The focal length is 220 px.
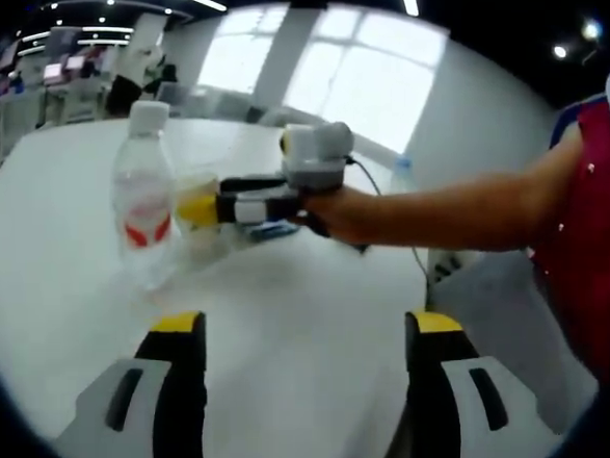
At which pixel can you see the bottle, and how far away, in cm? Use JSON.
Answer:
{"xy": [144, 191], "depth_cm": 13.1}

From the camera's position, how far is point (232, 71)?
9.795 ft

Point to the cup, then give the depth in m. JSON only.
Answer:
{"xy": [201, 240], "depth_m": 0.244}

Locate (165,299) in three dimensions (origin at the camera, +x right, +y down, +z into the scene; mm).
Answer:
(-142, 73, 185)

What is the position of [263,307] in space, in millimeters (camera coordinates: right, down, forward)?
(-46, 87, 231)

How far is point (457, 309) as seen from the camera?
0.949ft

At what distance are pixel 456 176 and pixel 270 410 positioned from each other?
8.512ft

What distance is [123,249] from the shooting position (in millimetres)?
149

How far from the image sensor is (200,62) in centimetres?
325.6

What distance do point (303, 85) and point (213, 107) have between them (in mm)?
1241

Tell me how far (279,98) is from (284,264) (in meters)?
3.13

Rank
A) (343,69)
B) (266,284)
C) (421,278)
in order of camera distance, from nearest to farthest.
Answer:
1. (266,284)
2. (421,278)
3. (343,69)

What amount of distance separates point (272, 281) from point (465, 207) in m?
0.24

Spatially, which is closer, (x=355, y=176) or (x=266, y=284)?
(x=266, y=284)

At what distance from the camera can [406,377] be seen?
199mm

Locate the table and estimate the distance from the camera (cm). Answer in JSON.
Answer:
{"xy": [295, 289], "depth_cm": 27.4}

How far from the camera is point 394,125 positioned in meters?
2.17

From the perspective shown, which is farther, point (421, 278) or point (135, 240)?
point (421, 278)

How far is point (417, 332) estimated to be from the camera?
8.5 cm

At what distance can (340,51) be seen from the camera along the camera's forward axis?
2.15m
